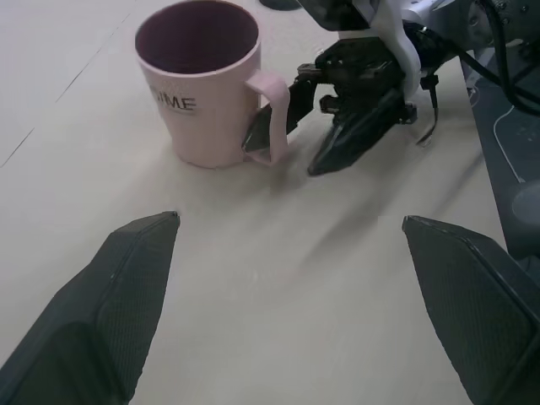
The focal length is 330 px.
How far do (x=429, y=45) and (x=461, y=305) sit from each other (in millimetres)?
239

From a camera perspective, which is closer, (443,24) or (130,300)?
(130,300)

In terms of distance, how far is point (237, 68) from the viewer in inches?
8.06

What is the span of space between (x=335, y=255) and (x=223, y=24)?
0.184 metres

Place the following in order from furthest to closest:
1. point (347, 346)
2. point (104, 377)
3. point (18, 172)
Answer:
point (18, 172) → point (347, 346) → point (104, 377)

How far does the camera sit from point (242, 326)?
211 mm

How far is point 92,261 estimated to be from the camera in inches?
2.63

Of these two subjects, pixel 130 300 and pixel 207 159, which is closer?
pixel 130 300

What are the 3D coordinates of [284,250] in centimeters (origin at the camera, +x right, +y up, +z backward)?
(1.1, -3.3, -23.9)

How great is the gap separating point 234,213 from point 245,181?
0.098 feet

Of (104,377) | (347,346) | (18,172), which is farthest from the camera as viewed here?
(18,172)

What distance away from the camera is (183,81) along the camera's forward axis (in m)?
0.202

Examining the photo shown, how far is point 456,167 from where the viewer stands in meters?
0.278

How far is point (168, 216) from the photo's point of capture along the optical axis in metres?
0.093

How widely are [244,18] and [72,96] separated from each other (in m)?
0.219

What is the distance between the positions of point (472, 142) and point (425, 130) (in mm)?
41

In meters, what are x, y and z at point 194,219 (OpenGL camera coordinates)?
(-0.057, -0.012, -0.253)

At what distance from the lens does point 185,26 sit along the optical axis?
0.239 metres

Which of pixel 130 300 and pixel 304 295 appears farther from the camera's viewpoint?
pixel 304 295

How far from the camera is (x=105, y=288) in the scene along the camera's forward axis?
2.40 inches

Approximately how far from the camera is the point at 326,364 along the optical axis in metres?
0.199

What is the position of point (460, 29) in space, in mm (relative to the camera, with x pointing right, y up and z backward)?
(144, 132, -248)
